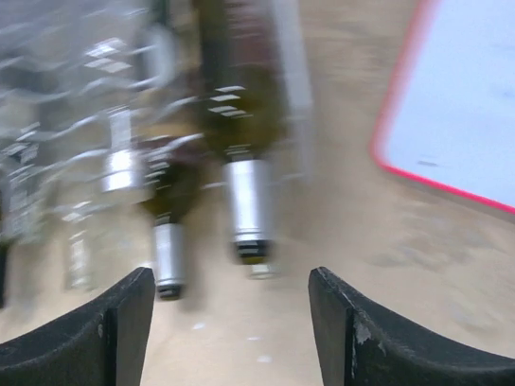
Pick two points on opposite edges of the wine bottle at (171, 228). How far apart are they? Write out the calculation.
Physical span ~ 14.4 cm
Edges: (171, 137), (171, 299)
Span in the image = 299 - 137 = 162 px
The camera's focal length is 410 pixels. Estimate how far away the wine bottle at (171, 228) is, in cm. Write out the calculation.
Distance from the camera = focal length * physical span / span in the image = 410 * 14.4 / 162 = 36.4 cm
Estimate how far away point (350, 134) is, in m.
0.45
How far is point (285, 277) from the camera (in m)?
0.41
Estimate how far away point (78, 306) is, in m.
0.43
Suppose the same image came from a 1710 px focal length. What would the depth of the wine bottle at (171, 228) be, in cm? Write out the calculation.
Distance from the camera = focal length * physical span / span in the image = 1710 * 14.4 / 162 = 152.0 cm
